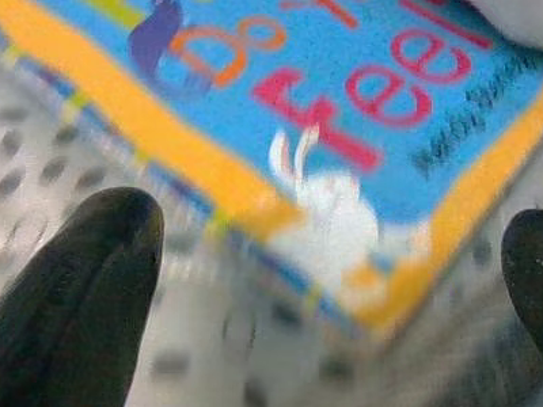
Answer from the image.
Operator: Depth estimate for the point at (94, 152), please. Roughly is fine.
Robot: 0.15m
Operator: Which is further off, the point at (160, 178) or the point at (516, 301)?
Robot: the point at (160, 178)
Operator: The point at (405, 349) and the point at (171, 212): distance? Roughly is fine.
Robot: 0.07m
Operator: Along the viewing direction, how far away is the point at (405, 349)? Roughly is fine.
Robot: 0.12m
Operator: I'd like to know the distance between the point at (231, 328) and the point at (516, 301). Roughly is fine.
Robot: 0.06m
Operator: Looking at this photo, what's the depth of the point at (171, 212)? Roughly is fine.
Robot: 0.14m
